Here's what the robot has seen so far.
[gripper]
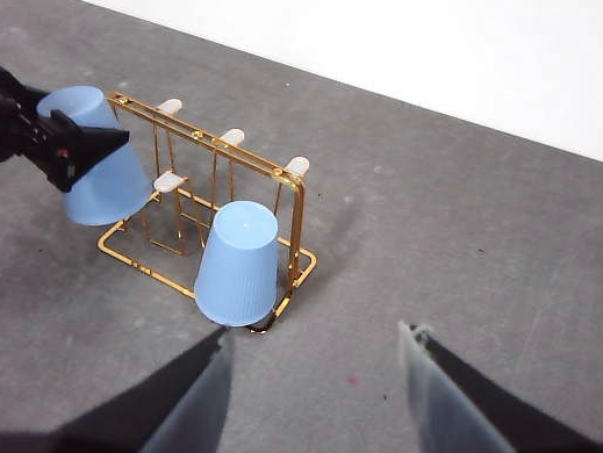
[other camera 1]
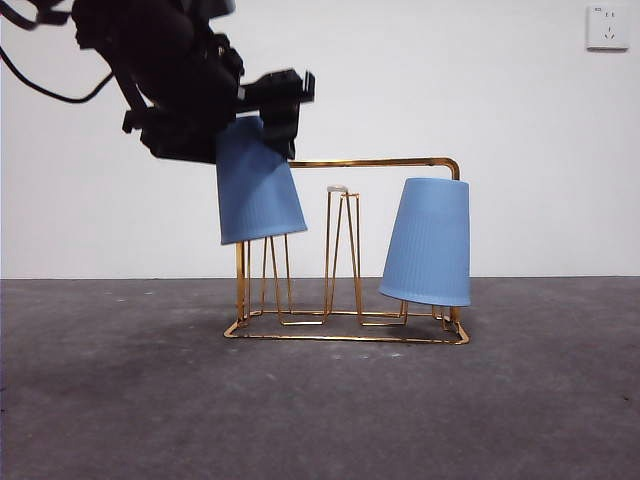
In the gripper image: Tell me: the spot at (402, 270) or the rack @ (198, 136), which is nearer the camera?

rack @ (198, 136)

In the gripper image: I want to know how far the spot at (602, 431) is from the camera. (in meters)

0.506

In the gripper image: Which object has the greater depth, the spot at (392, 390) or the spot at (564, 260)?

spot at (564, 260)

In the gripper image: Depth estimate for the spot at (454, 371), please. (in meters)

0.103

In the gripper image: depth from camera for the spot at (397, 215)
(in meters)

0.691

